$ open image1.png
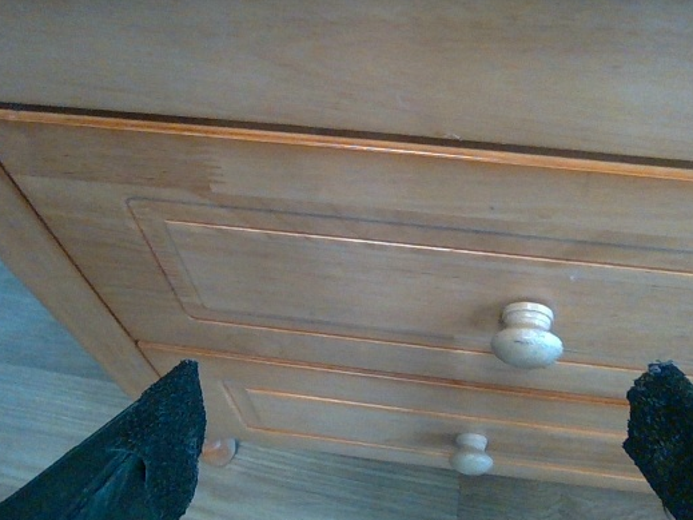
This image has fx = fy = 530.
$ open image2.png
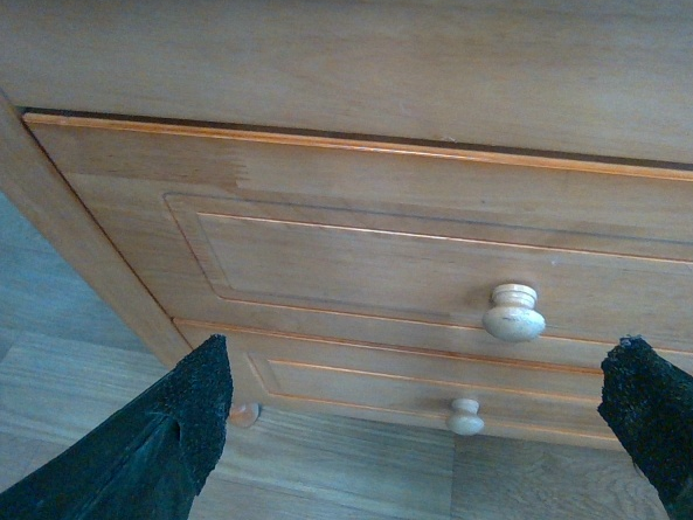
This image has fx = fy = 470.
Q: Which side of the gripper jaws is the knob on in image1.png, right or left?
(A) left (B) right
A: B
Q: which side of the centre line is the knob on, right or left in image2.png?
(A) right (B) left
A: A
